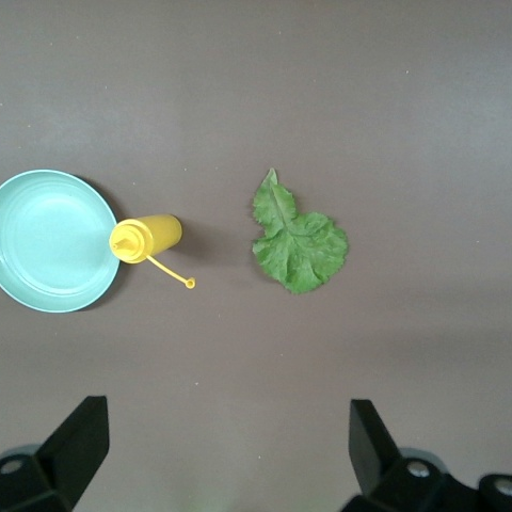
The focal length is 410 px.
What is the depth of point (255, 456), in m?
0.629
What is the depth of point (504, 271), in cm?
56.4
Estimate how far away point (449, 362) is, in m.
0.589
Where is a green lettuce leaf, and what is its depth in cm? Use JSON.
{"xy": [298, 239], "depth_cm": 56.4}
